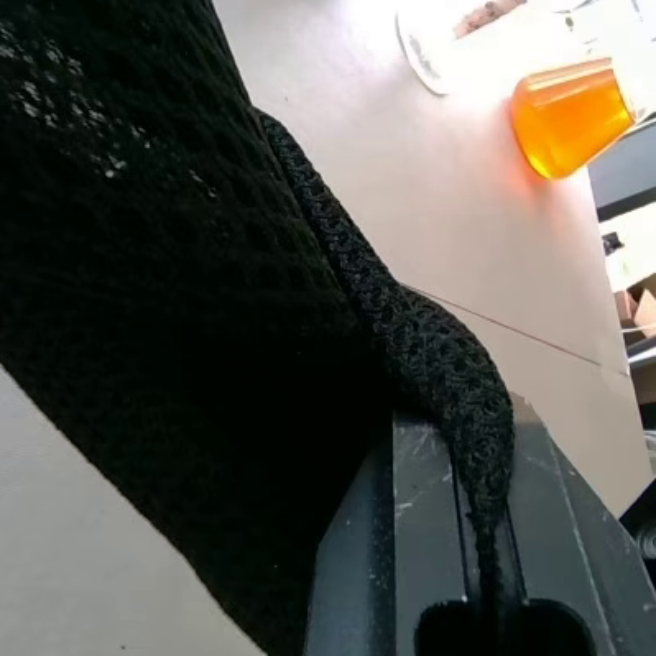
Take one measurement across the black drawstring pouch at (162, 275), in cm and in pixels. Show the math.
Actual size ≈ 5.1 cm
Opposite edges: (20, 383), (310, 164)
Apparent size = √((310 - 20)² + (383 - 164)²) = 363 px
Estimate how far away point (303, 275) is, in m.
0.078
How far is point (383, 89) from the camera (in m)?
0.405
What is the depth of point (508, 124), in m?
0.585
